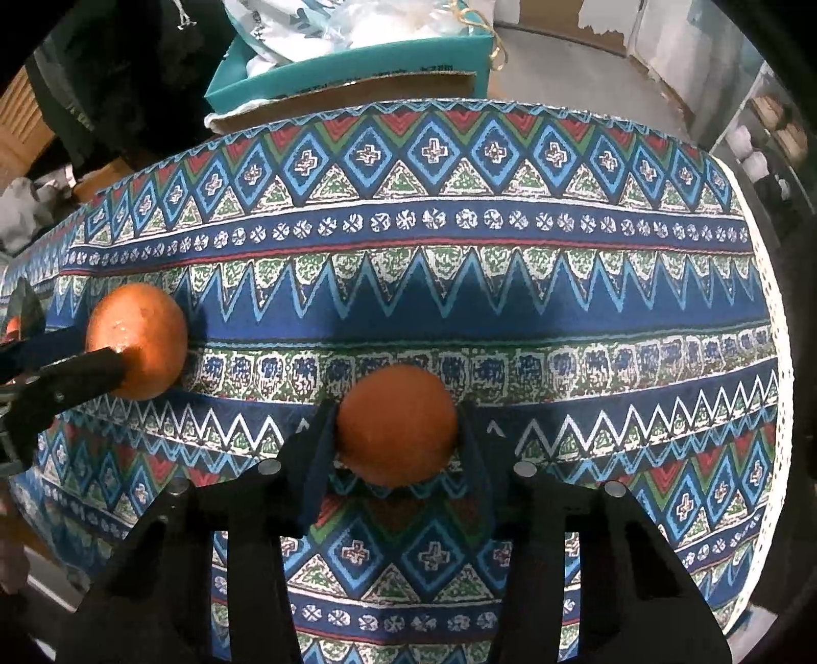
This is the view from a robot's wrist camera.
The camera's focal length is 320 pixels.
> I need the width of the small orange at (398, 416). Give it in inches. Answer in JSON.
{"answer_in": 1.6}
